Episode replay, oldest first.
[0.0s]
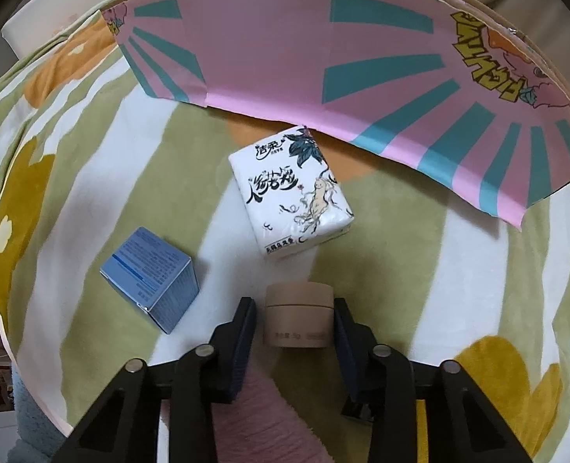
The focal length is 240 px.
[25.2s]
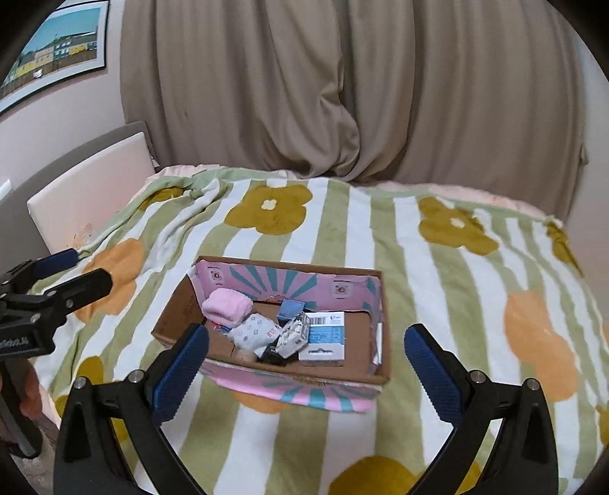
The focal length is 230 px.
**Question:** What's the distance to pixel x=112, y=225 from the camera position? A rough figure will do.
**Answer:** 20 inches

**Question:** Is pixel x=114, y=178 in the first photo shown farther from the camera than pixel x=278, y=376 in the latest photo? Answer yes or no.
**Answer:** no

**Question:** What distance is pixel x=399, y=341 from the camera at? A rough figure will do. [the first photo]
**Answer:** 4 inches

